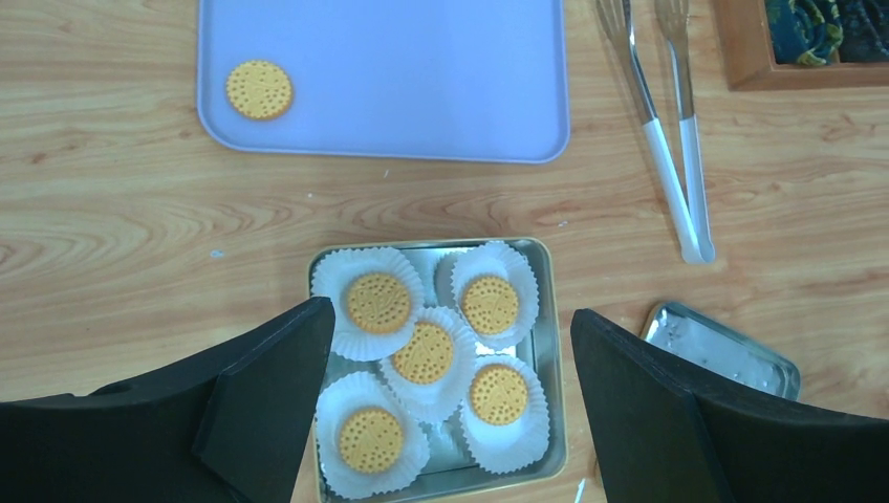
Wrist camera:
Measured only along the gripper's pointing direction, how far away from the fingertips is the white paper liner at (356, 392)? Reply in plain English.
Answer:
To be level with the white paper liner at (356, 392), the gripper must still advance 5.8 centimetres.
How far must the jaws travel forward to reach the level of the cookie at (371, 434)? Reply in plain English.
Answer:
Along the gripper's pointing direction, the cookie at (371, 434) lies ahead of the fingertips by 3.3 centimetres.
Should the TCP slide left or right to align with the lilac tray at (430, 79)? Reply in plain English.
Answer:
Horizontally, the lilac tray at (430, 79) is offset from the gripper to the left.
